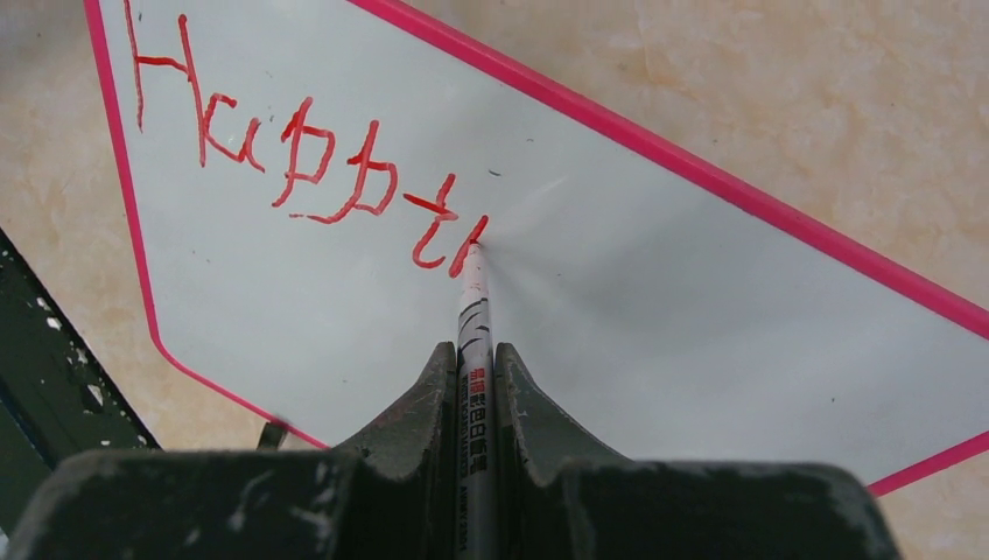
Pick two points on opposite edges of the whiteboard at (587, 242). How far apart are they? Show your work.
Physical size ≈ 32.1 cm
Endpoints: (126, 202), (907, 271)
Size in pixels = √((907 − 126)² + (271 − 202)²) = 784 px
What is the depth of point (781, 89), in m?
0.370
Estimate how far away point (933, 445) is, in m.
0.174
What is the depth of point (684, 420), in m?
0.206
